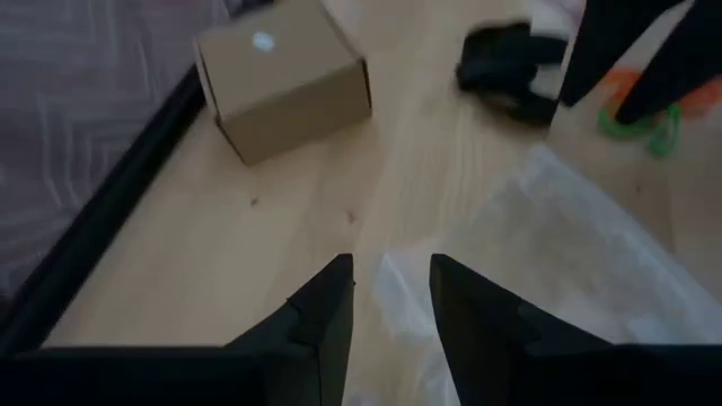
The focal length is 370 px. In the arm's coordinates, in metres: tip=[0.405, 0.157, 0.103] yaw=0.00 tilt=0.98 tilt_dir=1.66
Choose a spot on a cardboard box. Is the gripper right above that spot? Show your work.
Cardboard box: pixel (284, 77)
Going straight down, the gripper lands at: (411, 353)
Error right in the image ≈ -0.067 m
Error up in the image ≈ 0.160 m
Image right, in the arm's axes = (cos(yaw), sin(yaw)) = (cos(0.00), sin(0.00)) = (1.000, 0.000)
Image up, in the arm's axes = (-sin(yaw), cos(yaw)) = (0.000, 1.000)
Move = error right × image right + error up × image up = -0.067 × (1.000, 0.000) + 0.160 × (0.000, 1.000) = (-0.067, 0.160) m
New position = tip + move = (0.405, 0.157) + (-0.067, 0.160) = (0.338, 0.317) m
Length of the move = √((-0.067)² + 0.160²) = 0.173 m
Lined up (within 0.02 m)? 0.173 ≥ 0.02, so no
